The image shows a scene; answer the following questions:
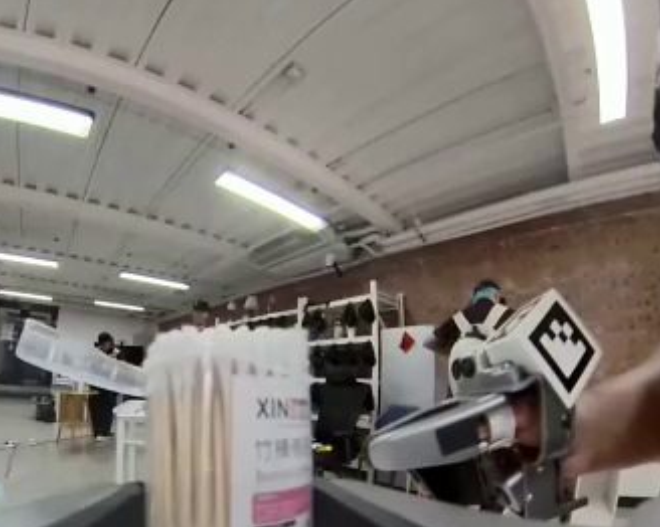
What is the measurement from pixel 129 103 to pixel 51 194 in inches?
66.58

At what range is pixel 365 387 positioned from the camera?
100.17 inches

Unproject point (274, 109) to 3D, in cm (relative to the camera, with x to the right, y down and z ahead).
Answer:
(-34.2, -114.6, 220.2)

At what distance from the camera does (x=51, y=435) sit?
230.0 cm

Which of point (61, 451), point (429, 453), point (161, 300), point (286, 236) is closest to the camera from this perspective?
point (429, 453)

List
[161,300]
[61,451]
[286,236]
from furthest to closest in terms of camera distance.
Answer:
[161,300]
[286,236]
[61,451]

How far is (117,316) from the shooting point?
15.840 feet

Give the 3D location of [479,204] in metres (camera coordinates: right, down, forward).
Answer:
(1.678, -0.686, 3.541)

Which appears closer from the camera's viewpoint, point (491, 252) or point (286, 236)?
point (491, 252)

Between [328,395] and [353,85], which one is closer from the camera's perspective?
[353,85]

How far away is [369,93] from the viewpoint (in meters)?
2.164

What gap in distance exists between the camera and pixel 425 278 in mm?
3599

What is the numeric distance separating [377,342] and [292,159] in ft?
6.040

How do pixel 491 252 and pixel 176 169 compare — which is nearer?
pixel 176 169

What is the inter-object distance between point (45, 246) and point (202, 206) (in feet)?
9.473

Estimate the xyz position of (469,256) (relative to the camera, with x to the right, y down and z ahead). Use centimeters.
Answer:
(148.5, -10.9, 336.9)

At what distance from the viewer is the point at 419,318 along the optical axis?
3.505m

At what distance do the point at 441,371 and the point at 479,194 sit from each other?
185.7cm

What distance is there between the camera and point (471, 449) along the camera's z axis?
187 millimetres

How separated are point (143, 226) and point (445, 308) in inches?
141.52

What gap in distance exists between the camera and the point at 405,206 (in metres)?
3.592

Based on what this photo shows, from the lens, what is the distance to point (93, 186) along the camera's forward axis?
251.5cm

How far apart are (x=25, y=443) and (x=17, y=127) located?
3137 millimetres
